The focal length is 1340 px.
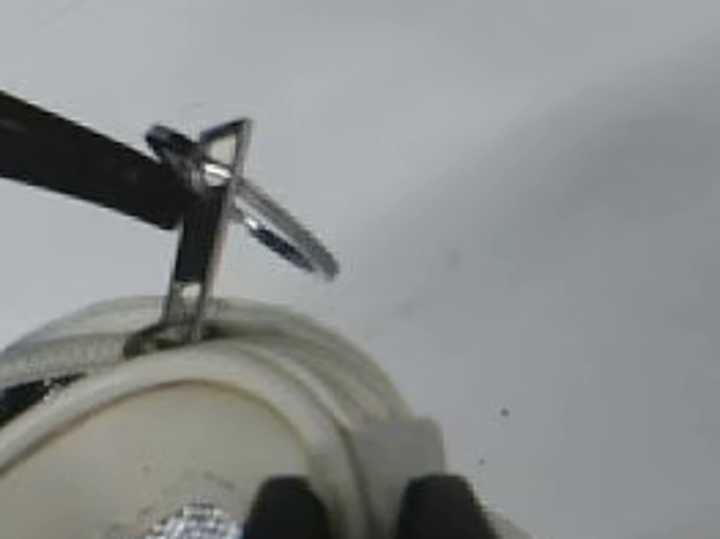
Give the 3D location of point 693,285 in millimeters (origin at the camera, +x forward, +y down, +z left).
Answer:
(252, 3, -63)

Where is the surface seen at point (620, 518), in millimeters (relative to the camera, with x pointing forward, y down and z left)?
(238, 45, -46)

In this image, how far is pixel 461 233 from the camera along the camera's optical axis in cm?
27.8

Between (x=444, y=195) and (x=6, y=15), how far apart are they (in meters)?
0.152

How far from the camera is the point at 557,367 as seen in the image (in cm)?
25.6

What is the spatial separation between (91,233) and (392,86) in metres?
0.081

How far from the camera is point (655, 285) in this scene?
0.836 ft

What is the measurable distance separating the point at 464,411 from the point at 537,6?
0.094 m

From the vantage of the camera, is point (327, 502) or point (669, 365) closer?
point (327, 502)

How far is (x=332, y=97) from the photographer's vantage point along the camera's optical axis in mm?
309

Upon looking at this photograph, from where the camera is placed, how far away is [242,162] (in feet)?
1.018

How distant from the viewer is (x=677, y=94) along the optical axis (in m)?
0.271

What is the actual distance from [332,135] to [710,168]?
87mm

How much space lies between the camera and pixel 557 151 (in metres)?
0.278

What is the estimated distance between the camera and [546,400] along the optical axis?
0.254 metres

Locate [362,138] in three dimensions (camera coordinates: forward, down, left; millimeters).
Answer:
(300, -29, -1)

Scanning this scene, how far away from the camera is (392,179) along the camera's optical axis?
11.50 inches

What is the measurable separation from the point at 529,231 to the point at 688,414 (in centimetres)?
5.2

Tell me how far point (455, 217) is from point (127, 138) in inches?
3.70

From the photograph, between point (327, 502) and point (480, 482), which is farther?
point (480, 482)
